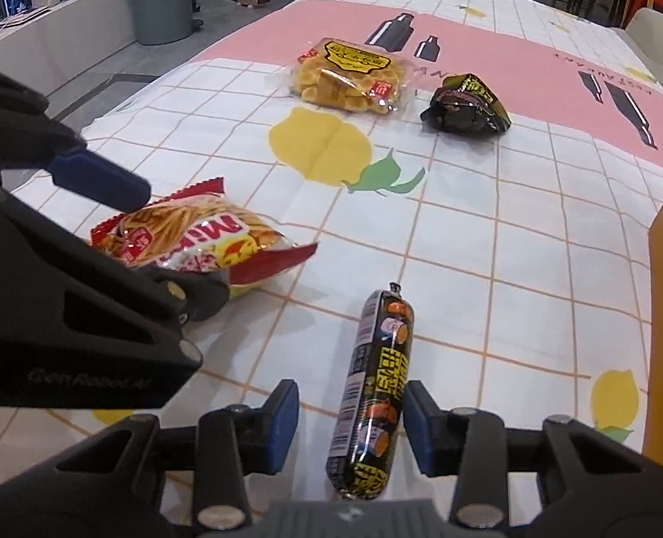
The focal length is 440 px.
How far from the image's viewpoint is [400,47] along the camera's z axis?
44.2cm

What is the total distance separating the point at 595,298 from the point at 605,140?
0.720ft

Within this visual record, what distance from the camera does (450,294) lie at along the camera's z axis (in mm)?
214

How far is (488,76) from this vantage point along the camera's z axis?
1.352ft

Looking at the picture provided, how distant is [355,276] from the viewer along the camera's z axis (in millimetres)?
220

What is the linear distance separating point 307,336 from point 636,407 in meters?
0.165

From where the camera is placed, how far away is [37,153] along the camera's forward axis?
0.399ft

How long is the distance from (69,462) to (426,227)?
0.710ft

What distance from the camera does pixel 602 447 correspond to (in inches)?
2.71

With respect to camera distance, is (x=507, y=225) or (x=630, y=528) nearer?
(x=630, y=528)

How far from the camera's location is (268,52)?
1.394ft

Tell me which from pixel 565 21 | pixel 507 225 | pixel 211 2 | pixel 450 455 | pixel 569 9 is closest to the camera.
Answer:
pixel 450 455

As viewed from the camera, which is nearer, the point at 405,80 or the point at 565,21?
the point at 405,80

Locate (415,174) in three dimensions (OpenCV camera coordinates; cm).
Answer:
(5.4, -6.2, 27.9)

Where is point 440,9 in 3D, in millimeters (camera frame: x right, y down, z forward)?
(168, -418, 602)

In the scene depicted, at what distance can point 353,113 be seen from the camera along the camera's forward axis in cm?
32.9

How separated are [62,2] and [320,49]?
5.143 ft
